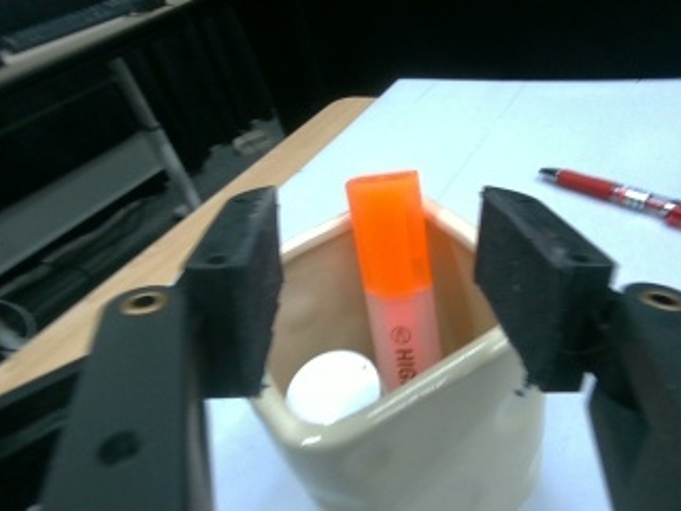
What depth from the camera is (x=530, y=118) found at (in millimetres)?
406

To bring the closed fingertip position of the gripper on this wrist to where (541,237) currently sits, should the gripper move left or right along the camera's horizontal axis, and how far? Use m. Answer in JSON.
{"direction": "right", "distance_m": 0.028}

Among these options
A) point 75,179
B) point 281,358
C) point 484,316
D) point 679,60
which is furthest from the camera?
point 75,179

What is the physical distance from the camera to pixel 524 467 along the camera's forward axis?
150mm

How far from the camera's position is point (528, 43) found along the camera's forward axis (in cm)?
89.8

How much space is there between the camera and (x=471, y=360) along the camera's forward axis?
10.8cm

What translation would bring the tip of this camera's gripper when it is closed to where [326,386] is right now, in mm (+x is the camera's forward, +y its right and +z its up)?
(9, -12, -38)

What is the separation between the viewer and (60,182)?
57.72 inches

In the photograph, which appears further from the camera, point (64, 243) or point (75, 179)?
point (64, 243)

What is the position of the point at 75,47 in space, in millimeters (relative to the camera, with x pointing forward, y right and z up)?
(932, -527, 413)

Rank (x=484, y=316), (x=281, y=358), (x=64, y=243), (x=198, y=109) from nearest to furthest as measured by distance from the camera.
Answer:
(x=484, y=316)
(x=281, y=358)
(x=64, y=243)
(x=198, y=109)

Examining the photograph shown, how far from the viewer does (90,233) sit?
1.949 metres

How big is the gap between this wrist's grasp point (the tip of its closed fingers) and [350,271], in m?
0.072

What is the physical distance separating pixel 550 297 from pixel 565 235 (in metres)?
0.014

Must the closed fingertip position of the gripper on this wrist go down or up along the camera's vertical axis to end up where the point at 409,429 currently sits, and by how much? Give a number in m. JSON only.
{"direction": "down", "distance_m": 0.045}

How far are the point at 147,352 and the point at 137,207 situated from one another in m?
2.137

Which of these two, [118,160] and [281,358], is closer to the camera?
[281,358]

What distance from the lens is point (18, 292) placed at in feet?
5.734

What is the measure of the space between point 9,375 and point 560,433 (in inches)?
14.43

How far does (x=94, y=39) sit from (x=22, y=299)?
116.0cm

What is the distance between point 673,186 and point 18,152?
1594 millimetres

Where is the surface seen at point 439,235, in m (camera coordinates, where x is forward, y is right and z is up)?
(0.154, 0.033, 0.007)

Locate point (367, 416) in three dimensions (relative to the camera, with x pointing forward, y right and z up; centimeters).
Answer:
(10.3, 0.6, -3.6)

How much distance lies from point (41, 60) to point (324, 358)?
109.8cm

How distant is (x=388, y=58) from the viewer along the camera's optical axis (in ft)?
3.762

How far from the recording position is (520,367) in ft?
0.378
